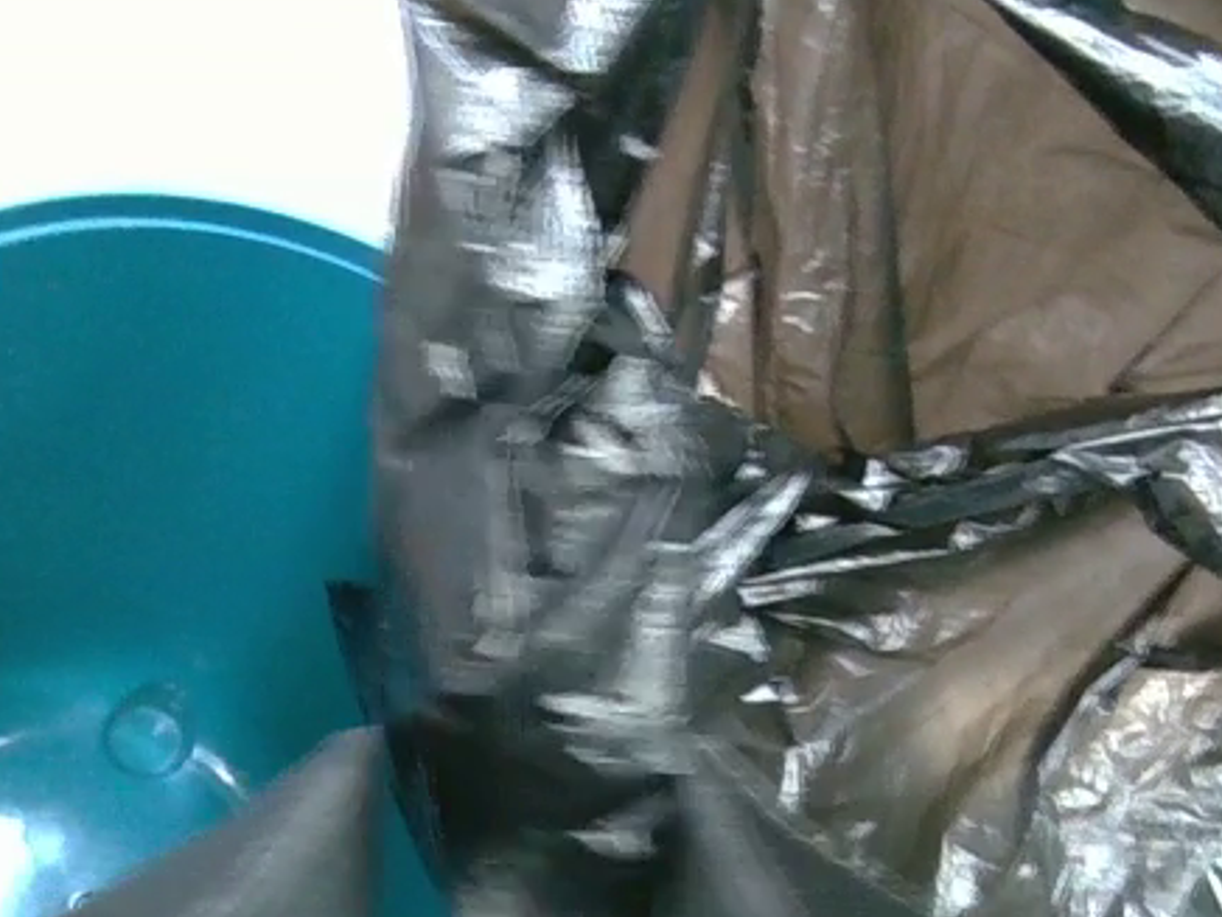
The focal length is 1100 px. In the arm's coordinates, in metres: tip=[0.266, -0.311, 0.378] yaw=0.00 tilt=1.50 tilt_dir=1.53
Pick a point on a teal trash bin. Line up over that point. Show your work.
Teal trash bin: pixel (23, 506)
Going straight down, the gripper lands at: (523, 758)
Error right in the image ≈ -0.079 m
Error up in the image ≈ 0.164 m
Image right, in the arm's axes = (cos(yaw), sin(yaw)) = (cos(0.00), sin(0.00)) = (1.000, 0.000)
Image up, in the arm's axes = (-sin(yaw), cos(yaw)) = (0.000, 1.000)
Move = error right · image right + error up · image up = -0.079 · (1.000, 0.000) + 0.164 · (0.000, 1.000) = (-0.079, 0.164) m
New position = tip + move = (0.266, -0.311) + (-0.079, 0.164) = (0.187, -0.147) m
Distance to move = √((-0.079)² + 0.164²) = 0.182 m
Already lined up (within 0.02 m)? 0.182 ≥ 0.02, so no
